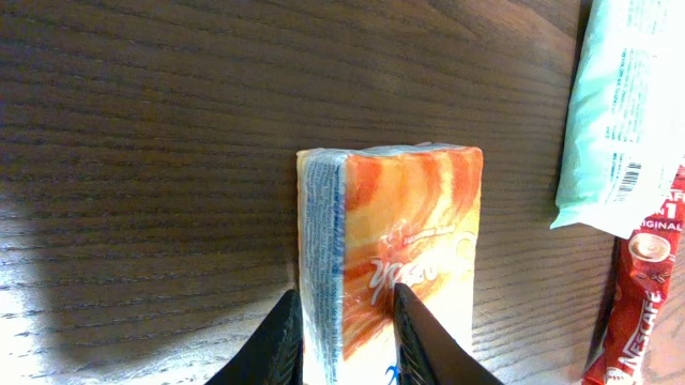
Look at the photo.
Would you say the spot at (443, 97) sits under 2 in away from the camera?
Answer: no
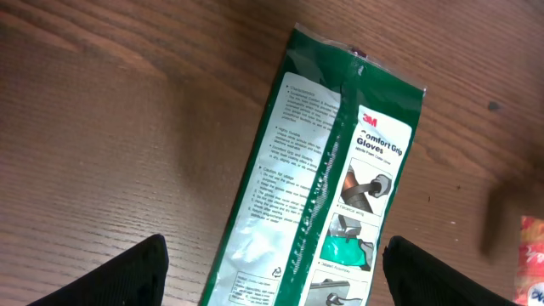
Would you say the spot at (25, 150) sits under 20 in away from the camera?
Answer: yes
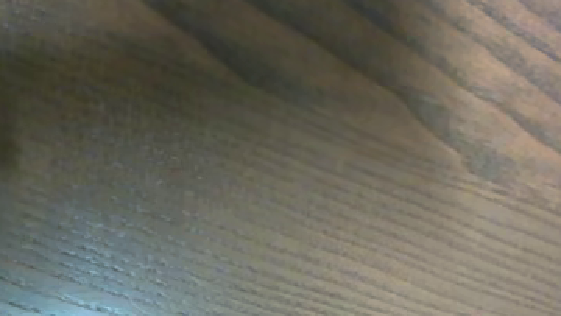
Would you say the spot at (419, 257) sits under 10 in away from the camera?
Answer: yes
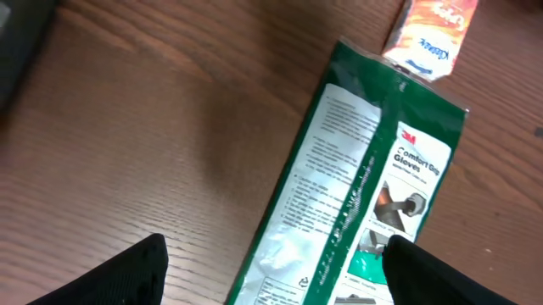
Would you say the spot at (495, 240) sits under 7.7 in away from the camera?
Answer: no
